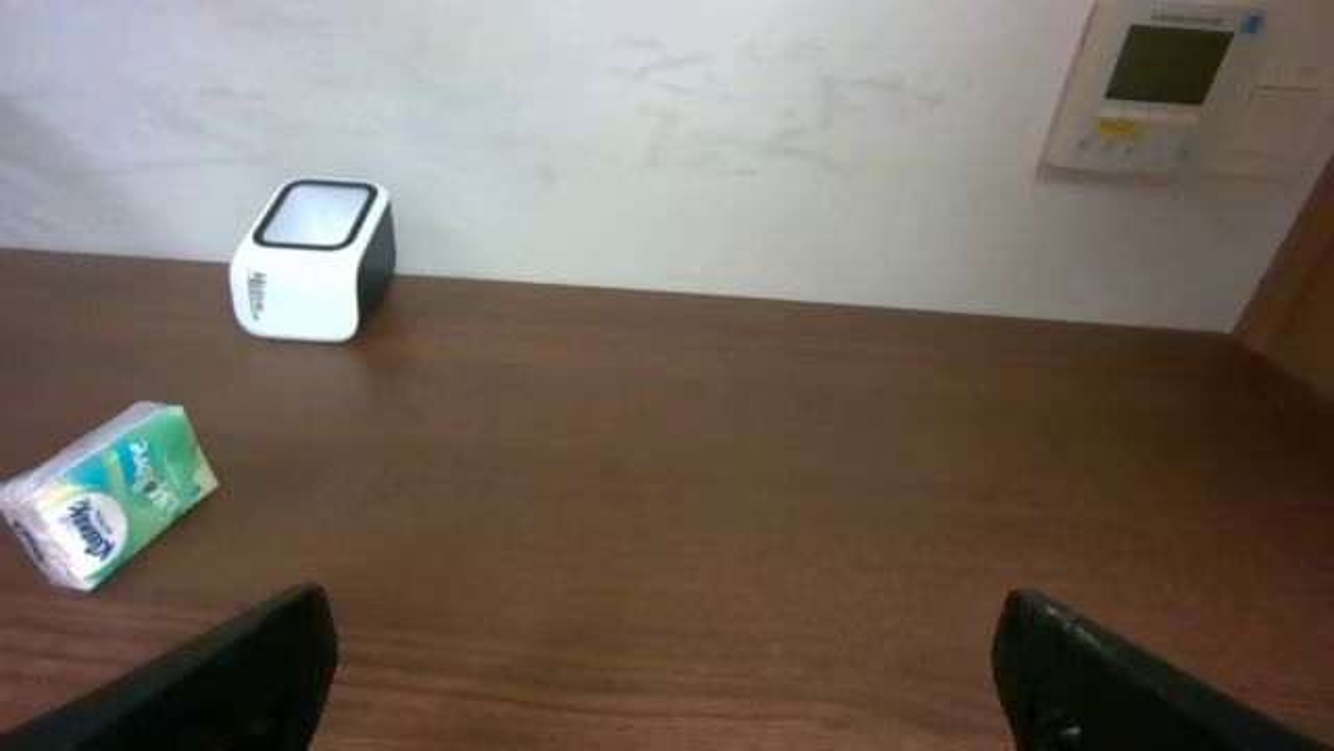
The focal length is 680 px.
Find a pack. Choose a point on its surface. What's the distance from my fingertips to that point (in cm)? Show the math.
Where the fingertips would meet: at (659, 621), depth ≈ 9.5 cm
Pack: at (111, 495), depth ≈ 29.1 cm
Forward = object depth - fingertip depth = 29.1 - 9.5 = 19.6 cm
Right of the fingertips ≈ -23.8 cm
Down from the fingertips ≈ 1.8 cm
Distance = √(forward² + right² + down²) = √(19.6² + (-23.8)² + 1.8²) = 30.9 cm
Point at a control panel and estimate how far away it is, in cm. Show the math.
Position in the image: (1178, 86)
Edges: (1070, 81), (1248, 91)
Apparent size = √((1248 - 1070)² + (91 - 81)²) = 178 px
Real size ≈ 14.4 cm
Depth = focal length × real size / apparent size = 680 × 14.4 / 178 = 55.0 cm
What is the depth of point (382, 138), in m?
0.562
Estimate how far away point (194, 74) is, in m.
0.537
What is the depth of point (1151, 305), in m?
0.637
